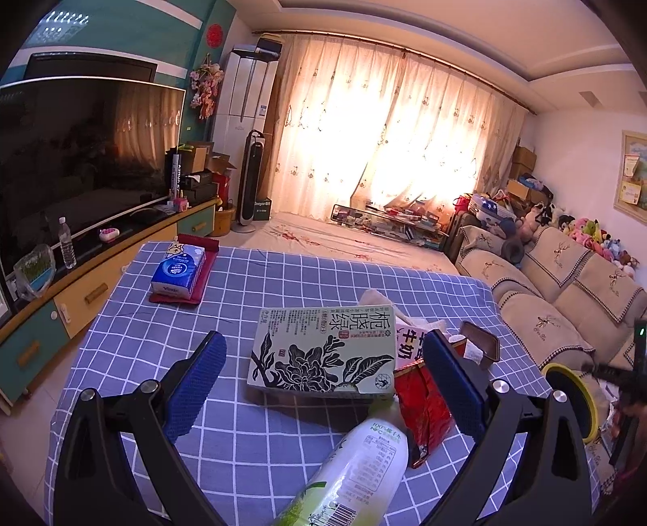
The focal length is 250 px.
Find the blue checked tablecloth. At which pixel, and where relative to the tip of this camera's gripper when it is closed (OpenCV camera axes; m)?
(259, 283), offset (-0.084, -0.012, 0.204)

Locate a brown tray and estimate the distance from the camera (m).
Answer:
(481, 344), 0.277 m

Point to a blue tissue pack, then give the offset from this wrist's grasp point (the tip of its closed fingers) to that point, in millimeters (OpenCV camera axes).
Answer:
[178,271], offset (-175, -29, 140)

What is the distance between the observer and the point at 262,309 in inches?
8.64

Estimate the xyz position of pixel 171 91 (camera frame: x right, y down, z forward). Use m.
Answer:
(-1.042, -1.218, 1.168)

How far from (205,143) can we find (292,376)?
7.156 feet

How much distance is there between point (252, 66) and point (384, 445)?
2.685 metres

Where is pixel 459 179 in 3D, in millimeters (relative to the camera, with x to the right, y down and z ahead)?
(1596, -1007, 2437)

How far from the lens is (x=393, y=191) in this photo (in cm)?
263.3

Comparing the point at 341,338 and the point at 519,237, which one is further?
the point at 519,237

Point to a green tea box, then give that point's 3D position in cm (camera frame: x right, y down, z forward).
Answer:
[324,356], at (0.2, 6.9, 18.3)

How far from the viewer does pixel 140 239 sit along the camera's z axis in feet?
3.660

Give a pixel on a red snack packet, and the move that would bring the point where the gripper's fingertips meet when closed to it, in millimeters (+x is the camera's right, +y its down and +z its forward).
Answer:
(425, 409), offset (77, 70, 19)

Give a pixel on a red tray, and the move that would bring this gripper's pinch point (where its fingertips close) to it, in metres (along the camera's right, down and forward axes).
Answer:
[202, 271], offset (-0.160, -0.028, 0.180)

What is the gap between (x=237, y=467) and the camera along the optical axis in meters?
0.131

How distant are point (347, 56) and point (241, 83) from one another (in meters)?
1.206

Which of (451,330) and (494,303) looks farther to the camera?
(494,303)

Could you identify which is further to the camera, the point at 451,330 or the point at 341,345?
the point at 451,330

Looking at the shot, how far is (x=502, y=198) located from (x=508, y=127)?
94.0 centimetres

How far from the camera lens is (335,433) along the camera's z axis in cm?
17.6

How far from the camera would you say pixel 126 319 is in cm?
21.8

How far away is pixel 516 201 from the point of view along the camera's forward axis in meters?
2.034

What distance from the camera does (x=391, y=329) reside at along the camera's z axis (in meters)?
0.183
